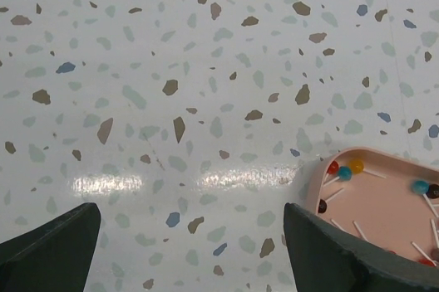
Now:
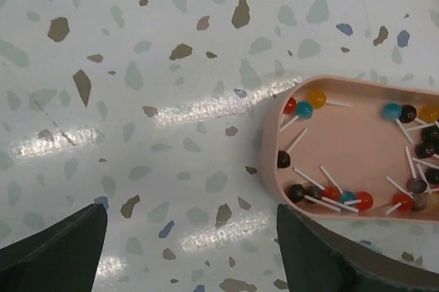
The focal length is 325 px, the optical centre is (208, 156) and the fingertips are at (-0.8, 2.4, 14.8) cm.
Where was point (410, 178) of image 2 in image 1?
[434, 248]
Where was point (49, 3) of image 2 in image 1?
[168, 69]
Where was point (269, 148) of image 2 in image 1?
[313, 199]
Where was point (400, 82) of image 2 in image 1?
[429, 165]
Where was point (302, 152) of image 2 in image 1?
[338, 205]
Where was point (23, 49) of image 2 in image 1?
[144, 97]
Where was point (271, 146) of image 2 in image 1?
[314, 197]
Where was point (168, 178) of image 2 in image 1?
[228, 208]
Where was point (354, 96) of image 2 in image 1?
[388, 169]
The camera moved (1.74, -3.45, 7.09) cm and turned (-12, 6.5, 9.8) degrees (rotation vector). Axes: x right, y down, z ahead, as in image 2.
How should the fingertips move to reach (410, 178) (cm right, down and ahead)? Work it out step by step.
Match in image 1: (434, 248)
Lens distortion: small
Corrected for the turn = (434, 248) rotated by (12, -6.5, -9.8) degrees = (384, 141)
Disparity in y = 141 - 178 = -37 px
Pixels from centre = 141 - 156 = -15 px
Depth = (focal length * move down - pixels from centre * move ahead) / disparity = (325 * (-3.45) - (-15) * 7.09) / (-37) = (-1121.25 - (-106.35)) / (-37) = -1014.9 / (-37) = 27.4 cm
Right of the camera ≈ 17.3 cm
Down from the camera ≈ 1.9 cm
Offset = (right, down, depth) - fingertips = (17.3, 1.9, 27.4) - (-0.8, 2.4, 14.8) = (18.1, -0.5, 12.6) cm
Between the fingers? no
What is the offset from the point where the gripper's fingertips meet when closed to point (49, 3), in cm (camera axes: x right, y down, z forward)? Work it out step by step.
Match in image 1: (168, 69)
Lens distortion: small
Corrected for the turn = (168, 69) rotated by (12, -6.5, -9.8) degrees = (103, 0)
Disparity in x = 103 - 49 = 54 px
Pixels from centre = 103 - 208 = -105 px
Depth = (focal length * move right - pixels from centre * move ahead) / disparity = (325 * 1.74 - (-105) * 7.09) / 54 = (565.5 - (-744.45)) / 54 = 1309.95 / 54 = 24.3 cm
Right of the camera ≈ -12.0 cm
Down from the camera ≈ -11.6 cm
Offset = (right, down, depth) - fingertips = (-12.0, -11.6, 24.3) - (-0.8, 2.4, 14.8) = (-11.2, -14.0, 9.5) cm
Between the fingers? no
